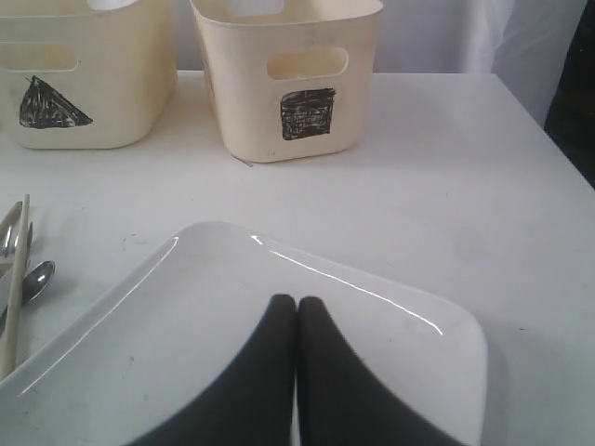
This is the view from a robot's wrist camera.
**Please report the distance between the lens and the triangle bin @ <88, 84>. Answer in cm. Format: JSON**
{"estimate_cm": 46.6}

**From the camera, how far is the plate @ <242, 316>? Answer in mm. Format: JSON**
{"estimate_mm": 336}

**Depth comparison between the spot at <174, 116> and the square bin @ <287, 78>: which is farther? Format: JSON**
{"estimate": "spot at <174, 116>"}

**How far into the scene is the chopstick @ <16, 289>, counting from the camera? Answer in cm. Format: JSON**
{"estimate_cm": 35.2}

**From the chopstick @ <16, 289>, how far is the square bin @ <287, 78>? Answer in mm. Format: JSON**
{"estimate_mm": 303}

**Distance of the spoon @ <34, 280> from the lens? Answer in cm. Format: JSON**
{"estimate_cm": 36.1}

